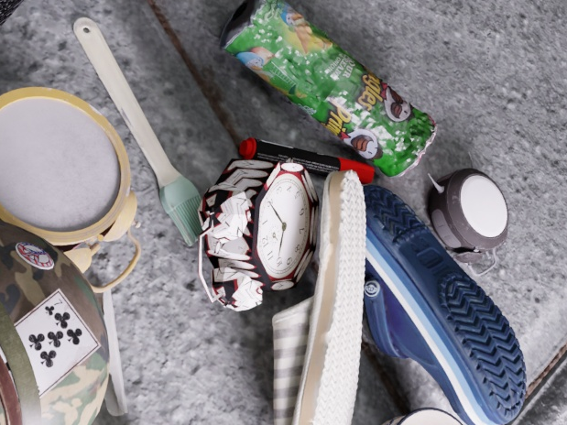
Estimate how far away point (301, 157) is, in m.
0.793
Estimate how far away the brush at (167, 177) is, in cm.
72.2
